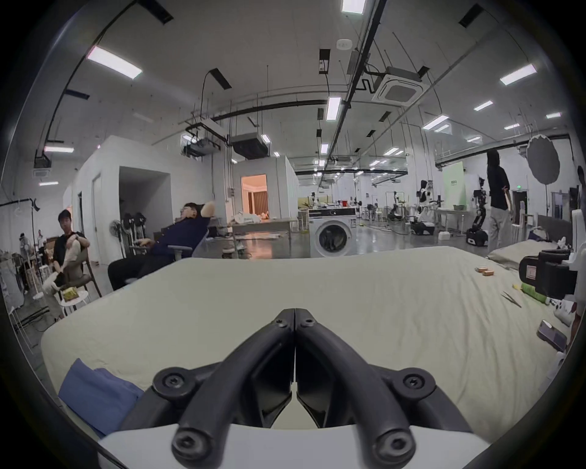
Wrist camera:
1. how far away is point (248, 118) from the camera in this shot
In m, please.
About 6.57 meters.
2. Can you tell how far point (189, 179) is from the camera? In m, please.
About 5.33 meters.
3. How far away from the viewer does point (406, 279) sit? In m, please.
About 0.60 meters.
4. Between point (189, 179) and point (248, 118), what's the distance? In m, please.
About 3.93 meters.
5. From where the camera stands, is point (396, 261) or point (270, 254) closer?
Point (396, 261).
